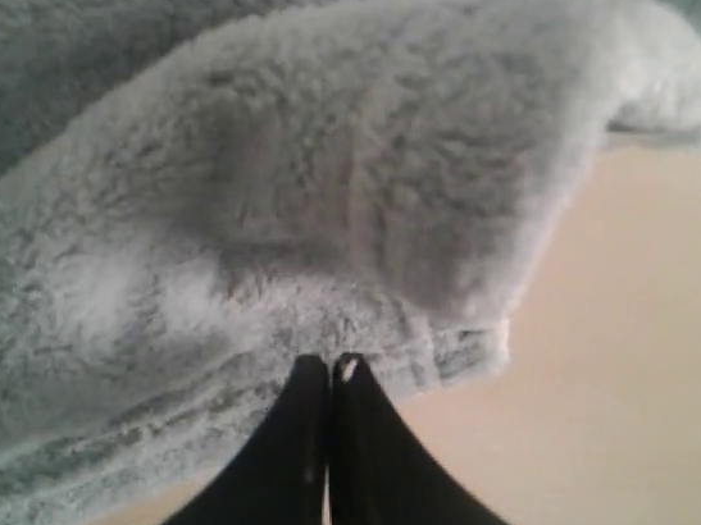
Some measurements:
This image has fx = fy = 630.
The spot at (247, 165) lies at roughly 3.1 inches from the camera.
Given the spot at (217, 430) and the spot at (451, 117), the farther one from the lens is the spot at (217, 430).
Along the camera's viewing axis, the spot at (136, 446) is 5.1 inches out.
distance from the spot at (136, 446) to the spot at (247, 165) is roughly 3.0 inches
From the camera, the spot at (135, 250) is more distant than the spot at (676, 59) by 0.9 inches.
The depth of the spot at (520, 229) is 2.5 inches.
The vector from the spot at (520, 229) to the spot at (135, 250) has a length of 2.1 inches.
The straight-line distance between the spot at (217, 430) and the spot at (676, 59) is 4.3 inches.
